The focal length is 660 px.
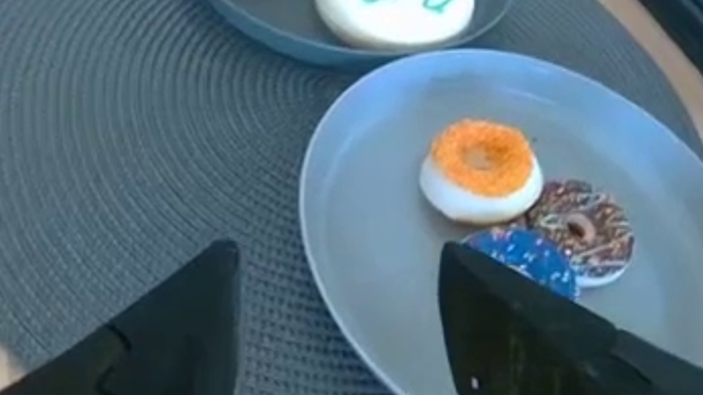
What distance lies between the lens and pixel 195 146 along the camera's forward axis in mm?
287

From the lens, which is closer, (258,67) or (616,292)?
(616,292)

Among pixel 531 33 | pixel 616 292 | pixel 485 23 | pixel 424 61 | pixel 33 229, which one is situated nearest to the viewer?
pixel 33 229

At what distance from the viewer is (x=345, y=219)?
0.913 ft

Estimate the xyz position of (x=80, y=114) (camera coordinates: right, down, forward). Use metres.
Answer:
(-0.122, -0.037, 0.282)

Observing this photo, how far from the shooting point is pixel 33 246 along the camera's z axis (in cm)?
24.4

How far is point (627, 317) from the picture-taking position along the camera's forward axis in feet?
0.93

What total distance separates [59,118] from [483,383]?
9.63 inches

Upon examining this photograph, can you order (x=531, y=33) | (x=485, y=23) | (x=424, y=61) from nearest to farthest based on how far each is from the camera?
(x=424, y=61) < (x=485, y=23) < (x=531, y=33)

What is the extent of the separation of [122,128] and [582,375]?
0.25m

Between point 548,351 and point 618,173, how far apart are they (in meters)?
0.27

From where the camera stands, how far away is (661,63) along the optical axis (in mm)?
392

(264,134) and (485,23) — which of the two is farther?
(485,23)

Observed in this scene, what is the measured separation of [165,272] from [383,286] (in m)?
0.09

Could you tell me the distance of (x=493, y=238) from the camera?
0.26 metres

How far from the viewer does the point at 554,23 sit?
388mm

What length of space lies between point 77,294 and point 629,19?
34.8 cm

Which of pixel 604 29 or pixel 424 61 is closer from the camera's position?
pixel 424 61

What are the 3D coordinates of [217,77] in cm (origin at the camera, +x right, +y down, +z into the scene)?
(-6.5, -5.8, 31.2)

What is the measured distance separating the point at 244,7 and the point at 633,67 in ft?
0.71

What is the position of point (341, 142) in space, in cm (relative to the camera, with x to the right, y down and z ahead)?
(-0.5, -2.5, 29.4)

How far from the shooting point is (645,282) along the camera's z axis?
0.29m

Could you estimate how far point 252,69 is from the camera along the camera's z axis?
31.9cm
